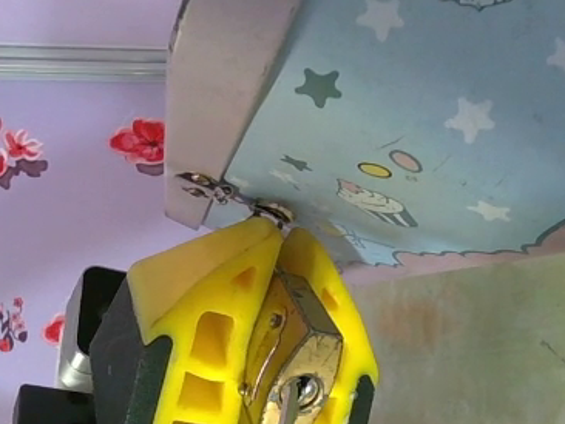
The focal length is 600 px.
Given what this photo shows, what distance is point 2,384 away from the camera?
72.2 centimetres

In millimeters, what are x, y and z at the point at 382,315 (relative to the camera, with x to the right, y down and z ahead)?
(57, 60, 348)

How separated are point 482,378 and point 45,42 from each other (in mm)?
784

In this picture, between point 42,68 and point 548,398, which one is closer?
point 548,398

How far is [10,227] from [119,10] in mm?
320

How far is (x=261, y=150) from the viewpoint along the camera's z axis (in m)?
0.130

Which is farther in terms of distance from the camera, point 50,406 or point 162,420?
point 50,406

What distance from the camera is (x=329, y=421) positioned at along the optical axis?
14.2 centimetres

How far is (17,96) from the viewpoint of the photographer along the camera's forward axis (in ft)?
2.770

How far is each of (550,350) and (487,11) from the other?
0.133m

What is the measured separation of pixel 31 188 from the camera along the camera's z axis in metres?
0.808

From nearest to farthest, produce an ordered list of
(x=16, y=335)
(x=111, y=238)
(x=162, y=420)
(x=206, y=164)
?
1. (x=162, y=420)
2. (x=206, y=164)
3. (x=16, y=335)
4. (x=111, y=238)

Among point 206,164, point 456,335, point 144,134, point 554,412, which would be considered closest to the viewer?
point 206,164

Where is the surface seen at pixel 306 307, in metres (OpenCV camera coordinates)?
(0.005, 0.020, 0.126)

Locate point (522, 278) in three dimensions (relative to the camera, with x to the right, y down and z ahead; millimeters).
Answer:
(84, 23, 213)

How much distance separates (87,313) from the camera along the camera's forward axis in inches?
8.23

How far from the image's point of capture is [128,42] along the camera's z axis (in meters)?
0.850

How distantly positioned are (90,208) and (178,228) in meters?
0.123

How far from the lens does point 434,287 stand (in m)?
0.279

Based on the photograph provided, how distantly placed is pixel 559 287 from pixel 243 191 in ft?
0.361

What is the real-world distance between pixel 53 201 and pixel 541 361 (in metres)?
0.729

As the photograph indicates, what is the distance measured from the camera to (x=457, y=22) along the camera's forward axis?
0.337 feet
